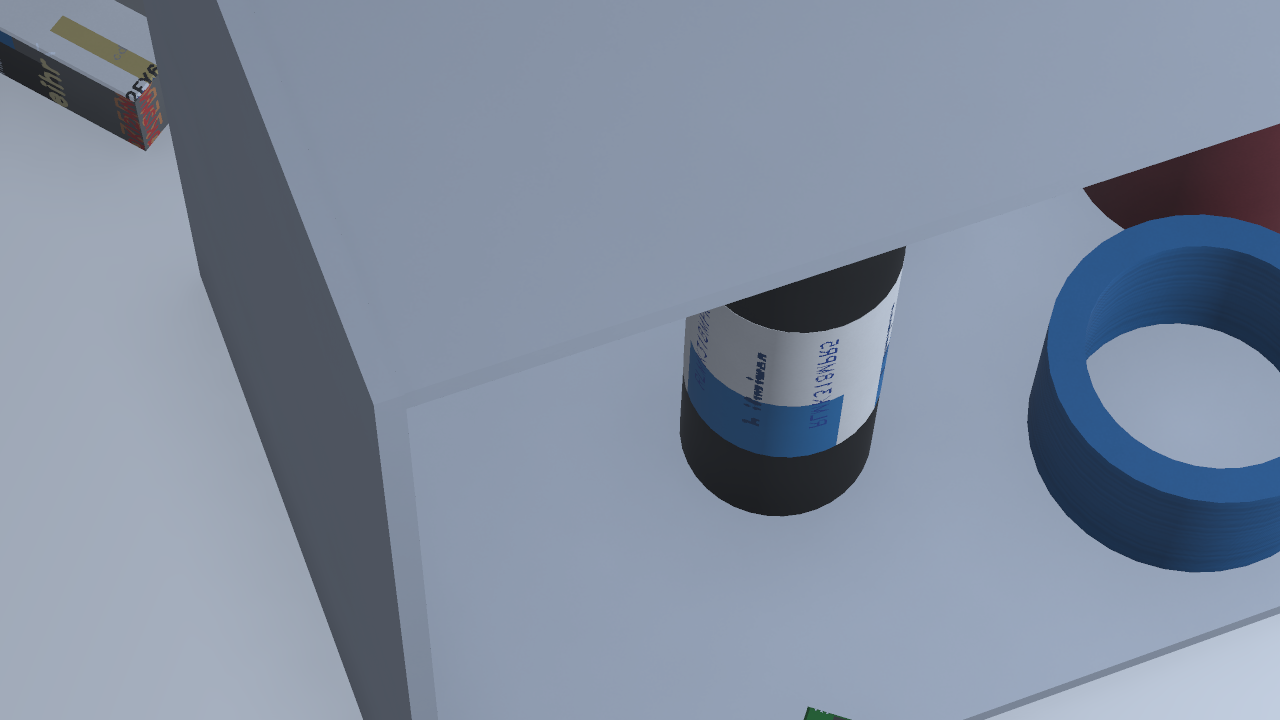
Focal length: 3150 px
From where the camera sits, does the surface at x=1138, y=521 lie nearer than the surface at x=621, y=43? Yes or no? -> No
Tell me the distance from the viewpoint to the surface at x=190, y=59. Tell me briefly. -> About 0.791 metres from the camera.
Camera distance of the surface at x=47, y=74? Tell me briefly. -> It's about 1.028 metres away.
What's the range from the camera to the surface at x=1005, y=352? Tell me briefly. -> 0.996 metres, roughly.
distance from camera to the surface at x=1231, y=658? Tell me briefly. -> Roughly 0.954 metres from the viewpoint.
